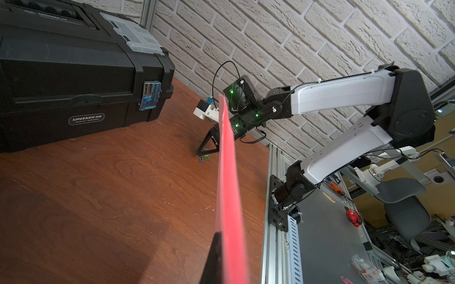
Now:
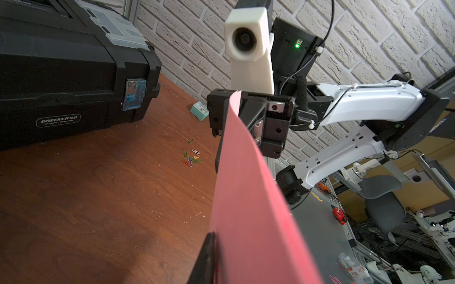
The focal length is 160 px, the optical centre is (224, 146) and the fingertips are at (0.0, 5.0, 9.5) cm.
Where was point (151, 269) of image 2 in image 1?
[164, 254]
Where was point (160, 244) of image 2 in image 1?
[172, 232]
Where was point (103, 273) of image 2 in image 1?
[123, 253]
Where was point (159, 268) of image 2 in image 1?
[171, 253]
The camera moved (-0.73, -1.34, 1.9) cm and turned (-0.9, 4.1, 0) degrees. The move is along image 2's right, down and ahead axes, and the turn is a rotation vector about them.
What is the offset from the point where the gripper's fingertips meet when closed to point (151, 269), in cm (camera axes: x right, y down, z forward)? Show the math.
Match in image 1: (164, 254)
Lens distortion: small
Without the rotation = (164, 254) rotated by (0.9, -4.1, 0) degrees = (151, 254)
Parallax in y = 254 - 269 = -15 px
Pixels from centre = 254 - 146 = 108 px
Depth = (focal length * move down - pixels from centre * move ahead) / parallax = (160 * (-1.34) - 108 * 1.9) / (-15) = (-214.4 - 205.2) / (-15) = -419.6 / (-15) = 28.0 cm
Right of the camera ~ -12.7 cm
Down from the camera ~ 20.4 cm
Offset = (right, down, depth) - fingertips = (-12.7, 20.4, 28.0) - (0.0, 5.0, 9.5) = (-12.7, 15.4, 18.5) cm
Between the fingers? no
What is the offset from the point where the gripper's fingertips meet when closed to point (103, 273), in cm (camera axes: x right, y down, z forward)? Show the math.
Match in image 1: (123, 253)
Lens distortion: small
Without the rotation = (123, 253) rotated by (0.9, -4.1, 0) degrees = (107, 255)
Parallax in y = 255 - 273 = -18 px
Pixels from centre = 255 - 146 = 109 px
Depth = (focal length * move down - pixels from centre * move ahead) / parallax = (160 * (-1.34) - 109 * 1.9) / (-18) = (-214.4 - 207.1) / (-18) = -421.5 / (-18) = 23.4 cm
Right of the camera ~ -17.7 cm
Down from the camera ~ 17.5 cm
Offset = (right, down, depth) - fingertips = (-17.7, 17.5, 23.4) - (0.0, 5.0, 9.5) = (-17.7, 12.5, 13.9) cm
Between the fingers? no
